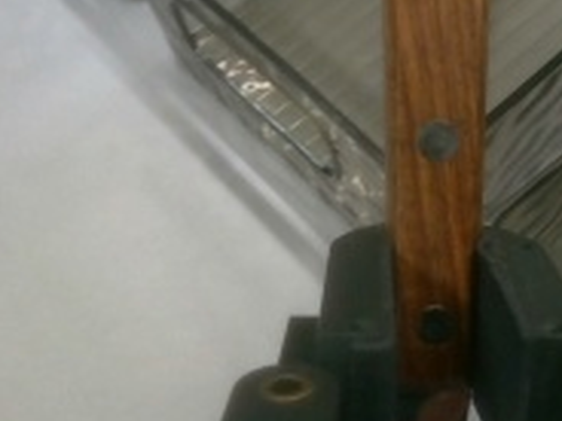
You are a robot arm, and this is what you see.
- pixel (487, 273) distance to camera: 3.1 in
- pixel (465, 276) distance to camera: 3.2 in
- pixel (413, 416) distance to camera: 3.5 in
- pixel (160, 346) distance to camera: 9.4 in
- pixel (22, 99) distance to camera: 11.9 in
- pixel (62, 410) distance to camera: 9.3 in
